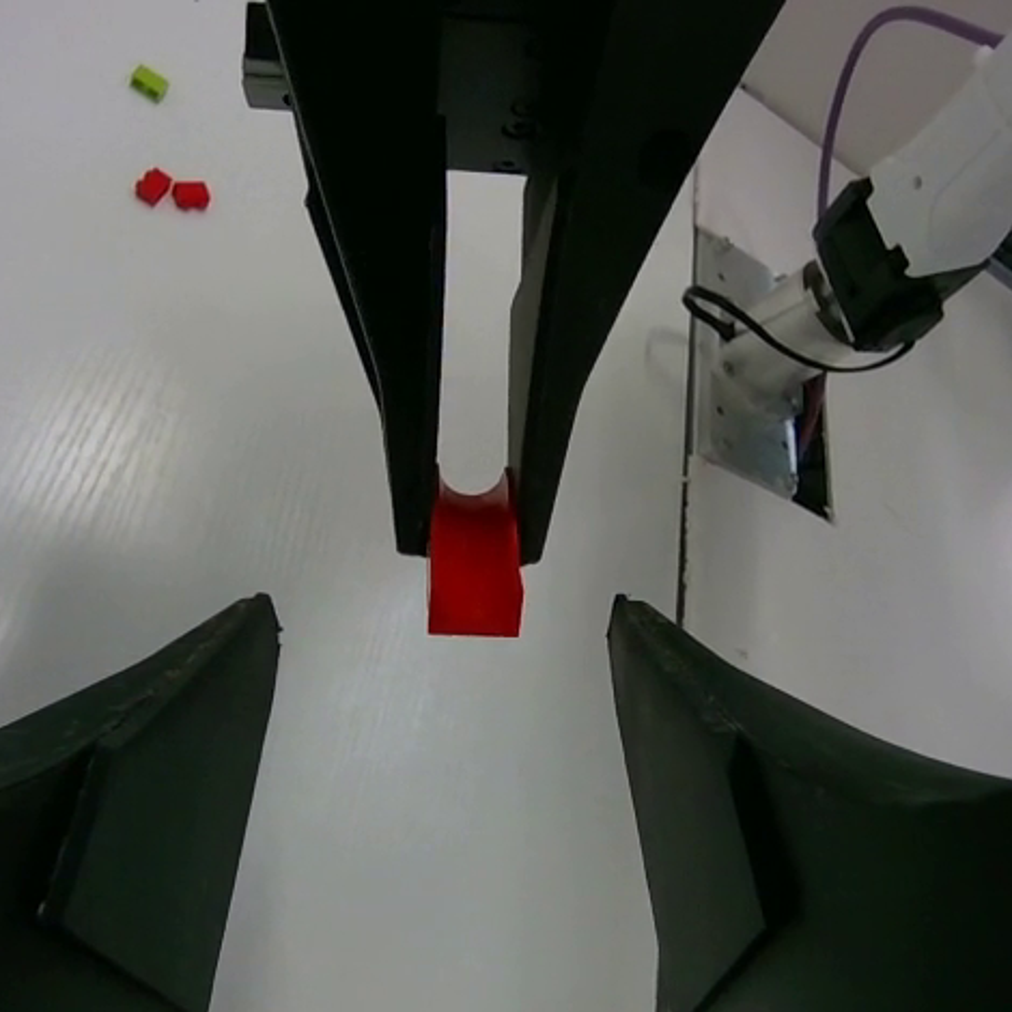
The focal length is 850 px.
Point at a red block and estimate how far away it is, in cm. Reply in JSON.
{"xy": [472, 550], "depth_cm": 14.8}
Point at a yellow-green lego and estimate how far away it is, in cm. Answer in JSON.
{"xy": [147, 80], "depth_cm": 42.2}
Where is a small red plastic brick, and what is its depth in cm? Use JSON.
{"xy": [151, 188], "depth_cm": 40.3}
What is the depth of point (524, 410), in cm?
14.4
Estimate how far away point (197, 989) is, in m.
0.111
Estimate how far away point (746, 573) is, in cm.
52.2
